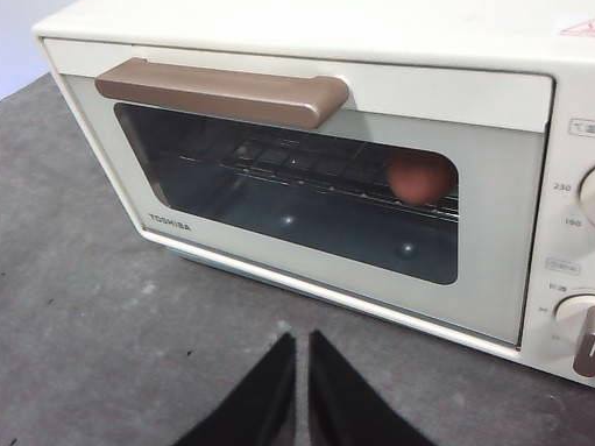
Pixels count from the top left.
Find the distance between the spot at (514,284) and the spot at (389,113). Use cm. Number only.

10.6

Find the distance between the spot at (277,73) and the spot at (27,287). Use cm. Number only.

33.1

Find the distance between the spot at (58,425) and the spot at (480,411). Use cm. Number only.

26.3

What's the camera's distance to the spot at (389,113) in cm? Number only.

22.3

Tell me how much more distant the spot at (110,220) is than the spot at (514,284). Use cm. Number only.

24.7

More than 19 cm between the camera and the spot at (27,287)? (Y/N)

Y

